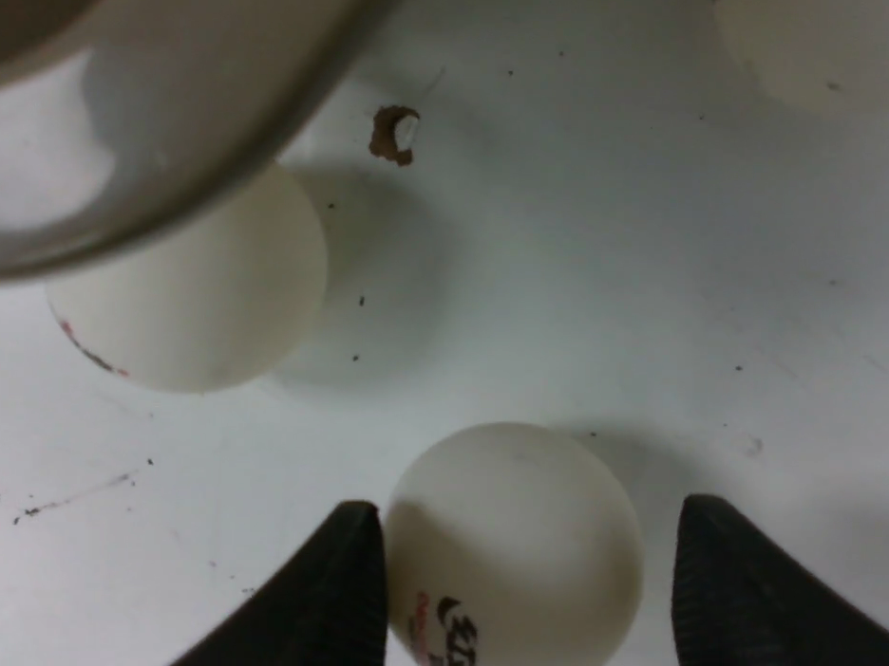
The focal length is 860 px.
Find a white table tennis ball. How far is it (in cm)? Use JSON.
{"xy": [511, 529], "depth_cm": 11.4}
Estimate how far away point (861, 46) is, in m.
0.113
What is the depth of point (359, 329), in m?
0.151
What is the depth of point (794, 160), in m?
0.141
